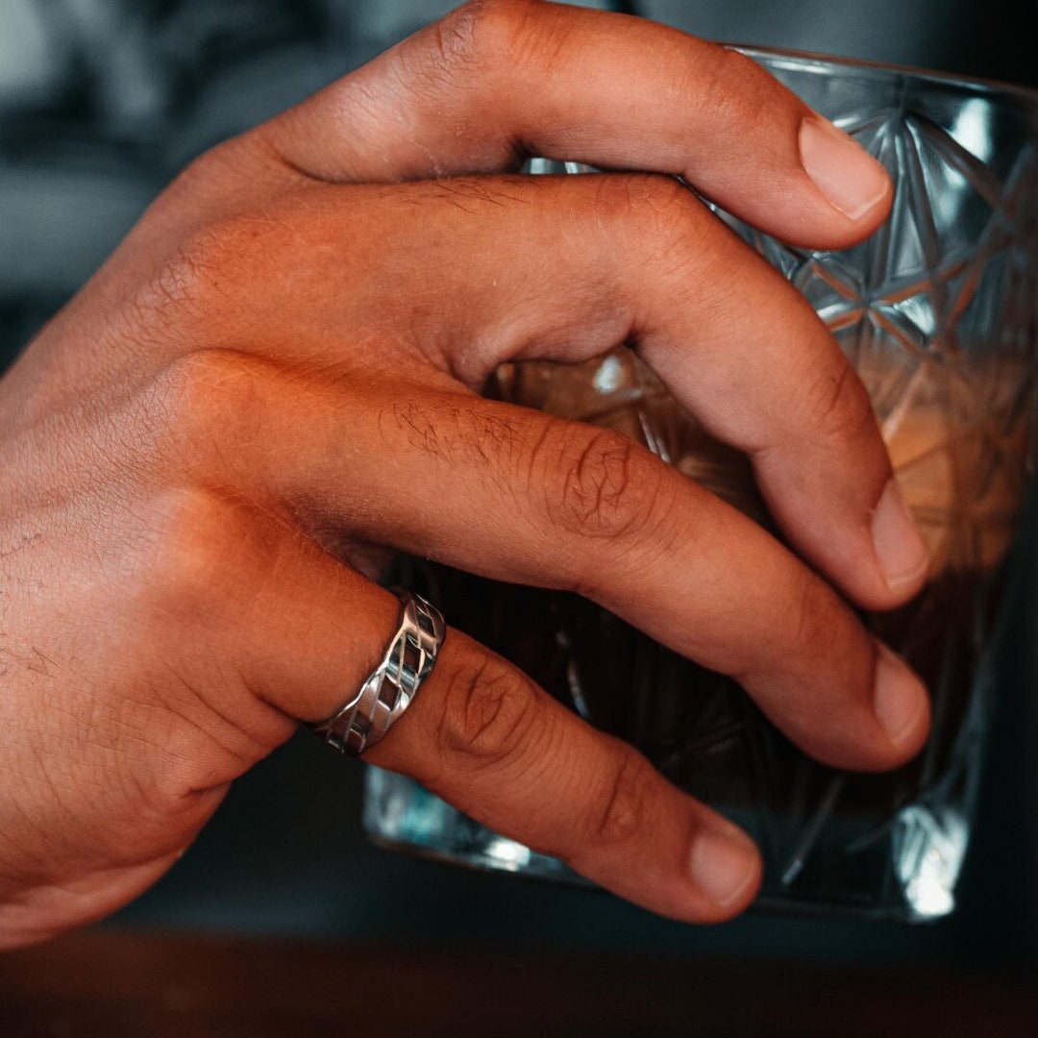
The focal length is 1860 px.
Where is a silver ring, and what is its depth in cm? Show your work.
Pixel: (389, 679)
Edge pixels: (341, 753), (435, 607)
Span in the image = √((435 − 341)² + (753 − 607)²) = 174 px
Physical span ≈ 1.9 cm
Depth = focal length × physical span / span in the image = 1860 × 1.9 / 174 = 20.3 cm
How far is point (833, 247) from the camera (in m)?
0.202
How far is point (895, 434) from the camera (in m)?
0.216
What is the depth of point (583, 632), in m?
0.220
